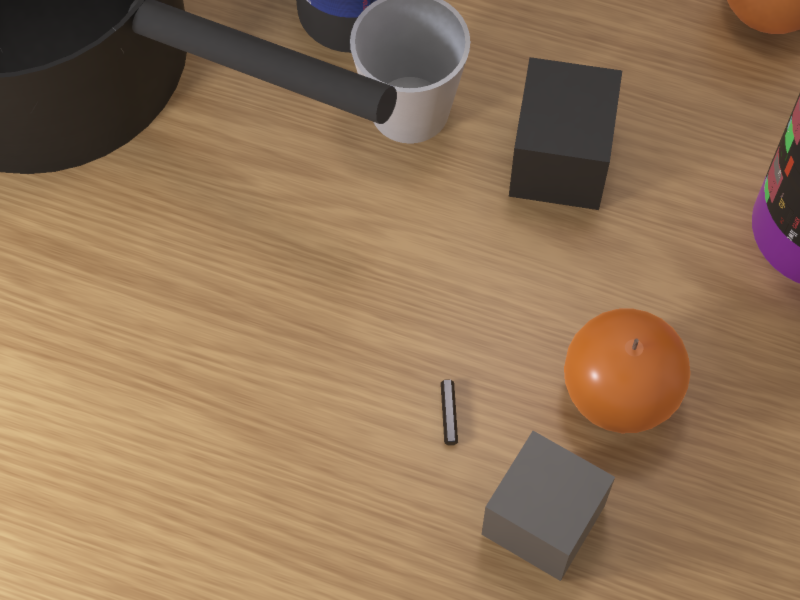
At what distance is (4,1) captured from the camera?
106.8cm

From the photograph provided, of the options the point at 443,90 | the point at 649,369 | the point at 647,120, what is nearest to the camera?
the point at 649,369

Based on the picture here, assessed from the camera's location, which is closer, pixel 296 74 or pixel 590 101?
pixel 296 74

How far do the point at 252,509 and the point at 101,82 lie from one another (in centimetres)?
26.9

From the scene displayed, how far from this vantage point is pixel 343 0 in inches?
39.43

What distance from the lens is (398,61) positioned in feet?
3.369

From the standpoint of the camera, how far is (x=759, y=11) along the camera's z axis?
101.9 cm

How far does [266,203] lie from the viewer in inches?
39.63

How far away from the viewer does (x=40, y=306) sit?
0.977 m

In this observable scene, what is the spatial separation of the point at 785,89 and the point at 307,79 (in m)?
0.339

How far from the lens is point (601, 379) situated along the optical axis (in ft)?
2.924

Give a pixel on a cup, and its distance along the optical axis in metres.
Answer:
[413, 60], 1.028 metres

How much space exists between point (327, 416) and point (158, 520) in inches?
4.53

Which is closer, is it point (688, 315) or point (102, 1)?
point (688, 315)

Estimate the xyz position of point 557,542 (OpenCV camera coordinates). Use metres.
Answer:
(0.085, 0.130, 0.859)

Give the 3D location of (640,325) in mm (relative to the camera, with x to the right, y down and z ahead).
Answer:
(135, 14, 900)

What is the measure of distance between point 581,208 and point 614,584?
0.241m

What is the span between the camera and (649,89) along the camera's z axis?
3.415 feet

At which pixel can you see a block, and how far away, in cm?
(565, 133), 95.8 cm
